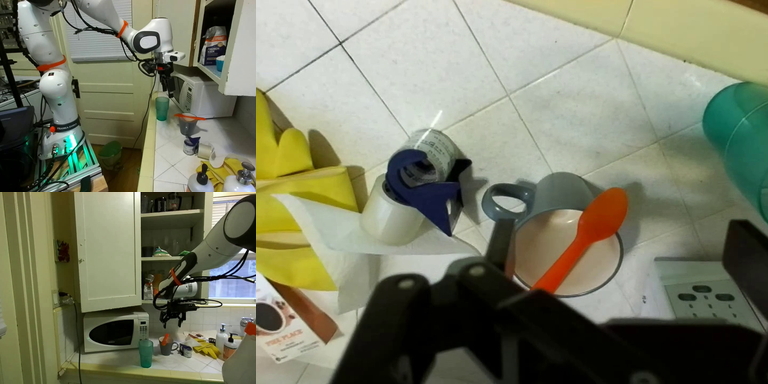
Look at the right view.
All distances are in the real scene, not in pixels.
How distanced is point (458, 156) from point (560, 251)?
141 millimetres

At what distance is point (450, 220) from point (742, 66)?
11.98 inches

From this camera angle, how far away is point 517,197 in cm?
37.9

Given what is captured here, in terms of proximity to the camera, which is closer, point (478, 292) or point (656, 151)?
point (478, 292)

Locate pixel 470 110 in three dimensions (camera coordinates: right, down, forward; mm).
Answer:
(-39, -78, 379)

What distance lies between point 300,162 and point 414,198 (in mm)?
114

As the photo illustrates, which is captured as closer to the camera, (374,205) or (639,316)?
(374,205)

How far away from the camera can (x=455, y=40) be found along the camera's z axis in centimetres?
34.9

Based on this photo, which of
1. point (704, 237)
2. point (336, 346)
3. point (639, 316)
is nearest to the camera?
point (704, 237)

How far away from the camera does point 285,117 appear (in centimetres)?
40.0

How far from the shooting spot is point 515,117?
0.379 metres

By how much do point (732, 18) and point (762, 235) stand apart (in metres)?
0.264

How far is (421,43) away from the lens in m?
0.353

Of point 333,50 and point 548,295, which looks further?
point 333,50

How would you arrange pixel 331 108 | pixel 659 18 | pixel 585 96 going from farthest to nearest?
pixel 331 108, pixel 585 96, pixel 659 18

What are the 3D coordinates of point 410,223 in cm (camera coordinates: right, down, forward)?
(-9.9, 3.1, 39.7)

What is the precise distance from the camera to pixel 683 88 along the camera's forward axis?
351 millimetres

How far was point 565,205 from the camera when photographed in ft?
1.029

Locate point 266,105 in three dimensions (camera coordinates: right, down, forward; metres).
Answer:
(-0.227, -0.081, 0.385)

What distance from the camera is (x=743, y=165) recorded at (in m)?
0.264

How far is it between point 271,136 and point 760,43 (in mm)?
445

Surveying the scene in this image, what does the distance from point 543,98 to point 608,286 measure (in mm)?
251

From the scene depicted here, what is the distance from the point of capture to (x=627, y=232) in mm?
434
